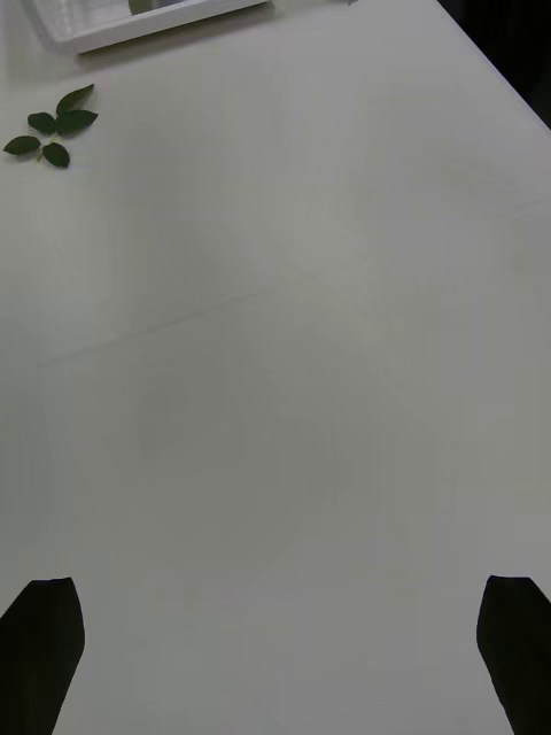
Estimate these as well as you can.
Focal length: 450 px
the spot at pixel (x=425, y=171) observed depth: 50.8 centimetres.
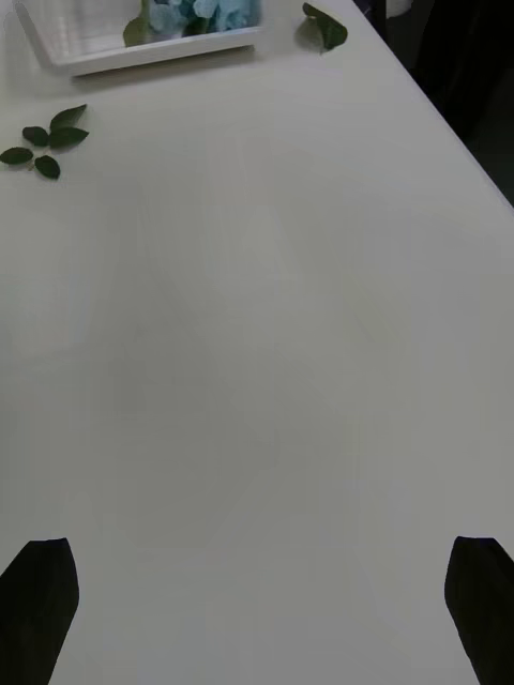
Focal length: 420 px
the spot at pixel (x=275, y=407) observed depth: 42.1 centimetres.
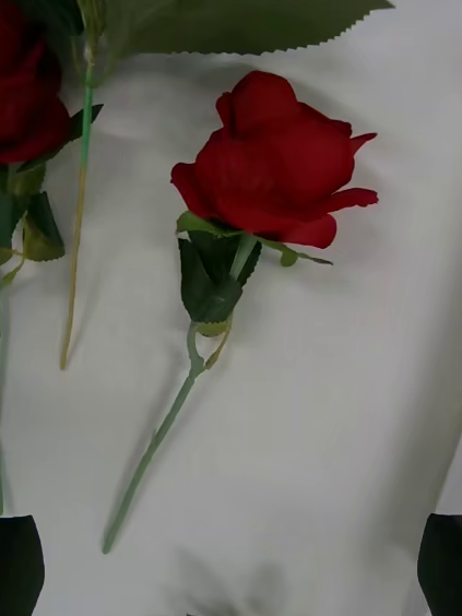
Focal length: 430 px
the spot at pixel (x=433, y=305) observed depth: 23.7 centimetres.
